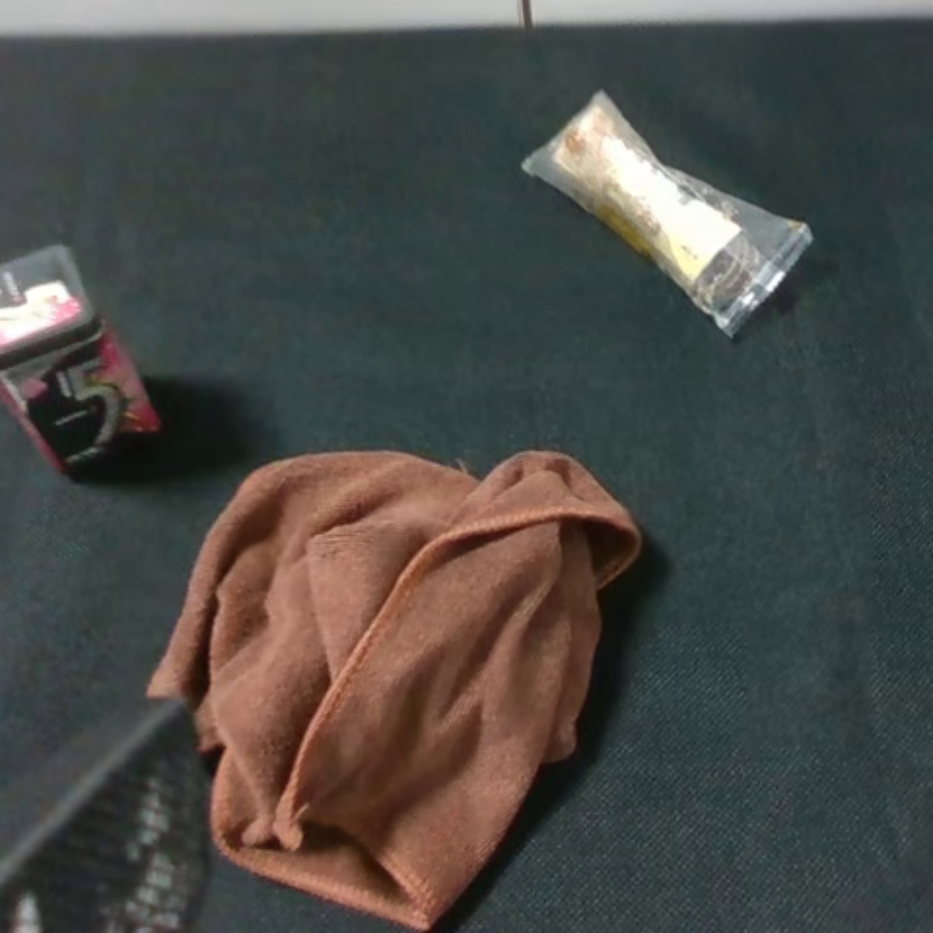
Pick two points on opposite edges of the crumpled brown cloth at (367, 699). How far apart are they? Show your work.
Physical size ≈ 15.3 cm
Endpoints: (298, 889), (452, 467)
Size in pixels = √((452 - 298)² + (889 - 467)²) = 449 px
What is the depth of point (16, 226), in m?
0.532
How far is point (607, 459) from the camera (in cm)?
47.0
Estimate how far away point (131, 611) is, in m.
0.434
